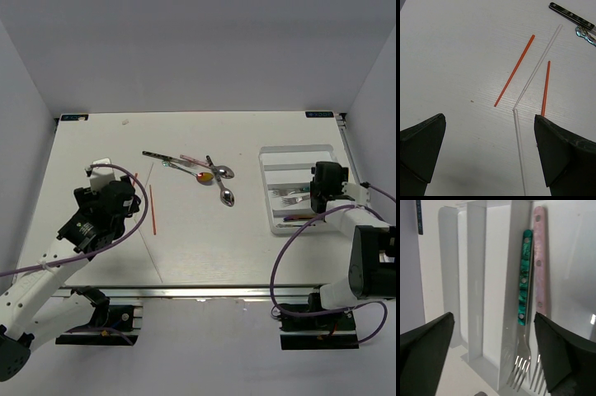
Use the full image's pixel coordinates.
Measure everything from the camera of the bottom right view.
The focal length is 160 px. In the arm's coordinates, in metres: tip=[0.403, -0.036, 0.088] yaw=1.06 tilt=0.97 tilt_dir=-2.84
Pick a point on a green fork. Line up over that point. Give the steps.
Green fork: at (525, 276)
Where the gripper would land: (535, 302)
Gap right in the image: about -0.017 m
Gap up in the image: about 0.029 m
Image right, in the arm's axes = (cos(yaw), sin(yaw)) = (cos(1.06), sin(1.06)) = (0.489, 0.872)
Image up, in the arm's axes = (-sin(yaw), cos(yaw)) = (-0.872, 0.489)
Move = gap right * image right + gap up * image up = -0.017 * (0.489, 0.872) + 0.029 * (-0.872, 0.489) = (-0.034, -0.001) m
Target = tip + move = (0.403, -0.036) + (-0.034, -0.001) = (0.369, -0.037) m
Length of the move = sqrt((-0.034)^2 + (-0.001)^2) = 0.034 m
Lined up already (within 0.02 m)? 0.034 >= 0.02, so no
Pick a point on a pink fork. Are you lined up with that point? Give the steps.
Pink fork: at (539, 259)
Where the gripper would land: (535, 302)
Gap right in the image: about 0.001 m
Gap up in the image: about 0.050 m
Image right, in the arm's axes = (cos(yaw), sin(yaw)) = (cos(1.06), sin(1.06)) = (0.489, 0.872)
Image up, in the arm's axes = (-sin(yaw), cos(yaw)) = (-0.872, 0.489)
Move = gap right * image right + gap up * image up = 0.001 * (0.489, 0.872) + 0.050 * (-0.872, 0.489) = (-0.043, 0.025) m
Target = tip + move = (0.403, -0.036) + (-0.043, 0.025) = (0.360, -0.011) m
Length of the move = sqrt((-0.043)^2 + 0.025^2) = 0.050 m
Lined up (within 0.02 m)? 0.050 >= 0.02, so no
